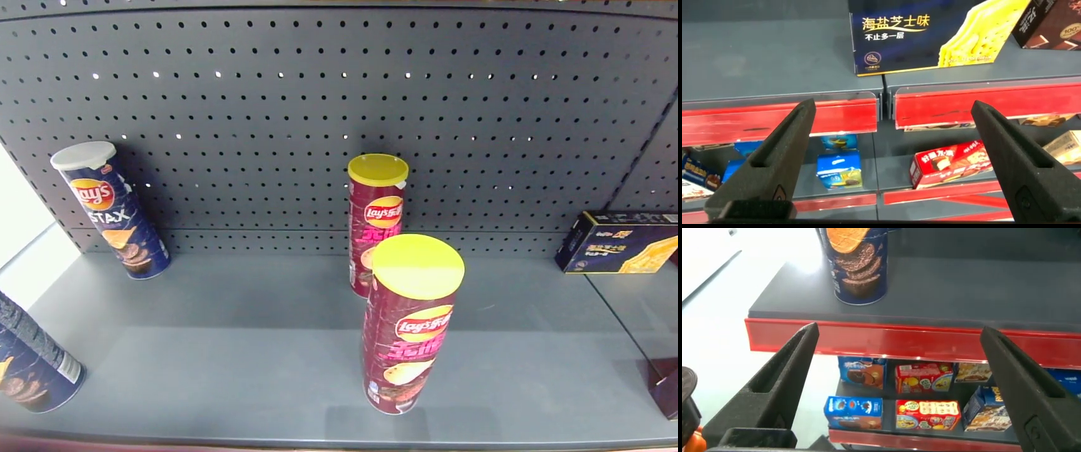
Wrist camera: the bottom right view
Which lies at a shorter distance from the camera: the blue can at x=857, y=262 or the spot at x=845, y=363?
blue can at x=857, y=262
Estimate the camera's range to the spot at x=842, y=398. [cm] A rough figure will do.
50
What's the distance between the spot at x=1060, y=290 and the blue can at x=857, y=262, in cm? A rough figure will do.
25
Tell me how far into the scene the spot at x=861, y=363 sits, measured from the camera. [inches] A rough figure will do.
22
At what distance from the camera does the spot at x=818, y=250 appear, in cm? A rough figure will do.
35
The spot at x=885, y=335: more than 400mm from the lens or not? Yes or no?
no
